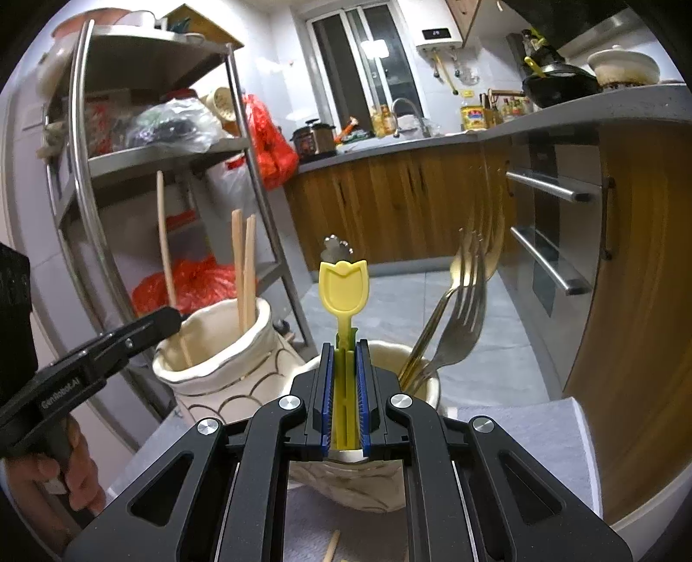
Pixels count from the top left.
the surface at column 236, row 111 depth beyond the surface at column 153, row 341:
20.9 inches
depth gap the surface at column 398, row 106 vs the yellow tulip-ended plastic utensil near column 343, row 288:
59.8 inches
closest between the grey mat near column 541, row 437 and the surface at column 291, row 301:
the grey mat near column 541, row 437
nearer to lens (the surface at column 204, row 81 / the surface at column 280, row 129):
the surface at column 204, row 81
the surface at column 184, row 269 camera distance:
23.4 inches
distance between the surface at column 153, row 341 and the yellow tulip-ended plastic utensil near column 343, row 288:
4.7 inches
